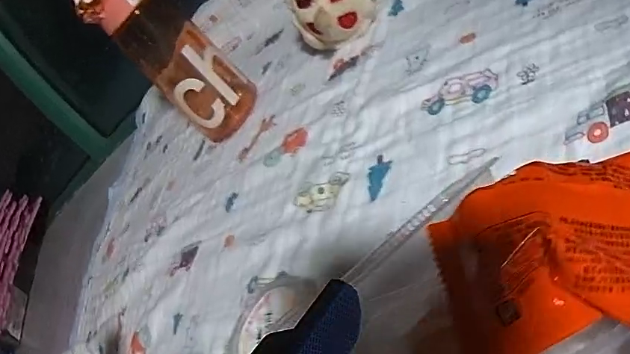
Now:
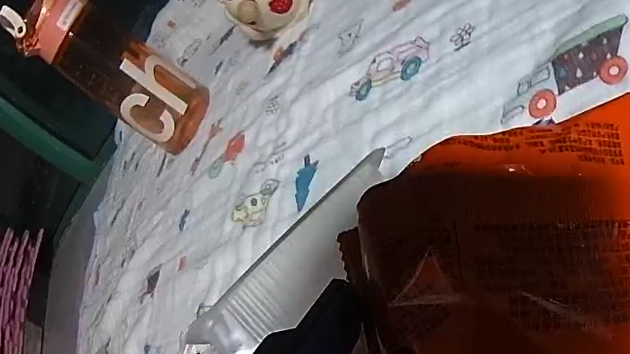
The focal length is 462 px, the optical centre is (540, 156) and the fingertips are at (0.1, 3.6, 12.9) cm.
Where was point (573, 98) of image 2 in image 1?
[621, 131]
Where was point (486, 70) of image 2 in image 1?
[551, 102]
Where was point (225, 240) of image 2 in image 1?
[286, 222]
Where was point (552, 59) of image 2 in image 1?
[605, 100]
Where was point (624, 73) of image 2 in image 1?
out of view
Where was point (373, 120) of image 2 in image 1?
[447, 132]
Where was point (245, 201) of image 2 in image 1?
[311, 189]
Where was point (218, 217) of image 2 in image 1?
[277, 201]
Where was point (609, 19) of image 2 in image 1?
out of view
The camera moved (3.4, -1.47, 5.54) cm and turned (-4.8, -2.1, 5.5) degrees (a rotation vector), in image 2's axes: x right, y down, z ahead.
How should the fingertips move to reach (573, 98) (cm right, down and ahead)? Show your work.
In image 1: (621, 131)
Lens distortion: small
With the camera's turn undone = (621, 131) rotated by (4.8, 2.1, -5.5) degrees = (635, 83)
Shift in x = 635 - 573 = 62 px
Pixels from centre = 635 - 540 = 95 px
Depth = (focal length * move right - pixels from centre * move ahead) / shift = (462 * 3.4 - 95 * 5.54) / 62 = (1570.8 - 526.3) / 62 = 1044.5 / 62 = 16.8 cm
Right of the camera = (x - centre x) * depth / focal length = (573 - 540) * 16.8 / 462 = 1.2 cm
Down from the camera = (y - centre y) * depth / focal length = (98 - 156) * 16.8 / 462 = -2.1 cm
Offset = (right, down, depth) - fingertips = (1.2, -2.1, 16.8) - (0.1, 3.6, 12.9) = (1.1, -5.7, 3.9) cm
Would closing now pinch that exact spot? no
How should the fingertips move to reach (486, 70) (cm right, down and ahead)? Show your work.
In image 1: (551, 102)
Lens distortion: small
With the camera's turn undone = (551, 102) rotated by (4.8, 2.1, -5.5) degrees = (561, 61)
Shift in x = 561 - 486 = 75 px
Pixels from centre = 561 - 540 = 21 px
Depth = (focal length * move right - pixels from centre * move ahead) / shift = (462 * 3.4 - 21 * 5.54) / 75 = (1570.8 - 116.34) / 75 = 1454.46 / 75 = 19.4 cm
Right of the camera = (x - centre x) * depth / focal length = (486 - 540) * 19.4 / 462 = -2.3 cm
Down from the camera = (y - centre y) * depth / focal length = (70 - 156) * 19.4 / 462 = -3.6 cm
Offset = (right, down, depth) - fingertips = (-2.3, -3.6, 19.4) - (0.1, 3.6, 12.9) = (-2.4, -7.2, 6.5) cm
Would closing now pinch that exact spot? no
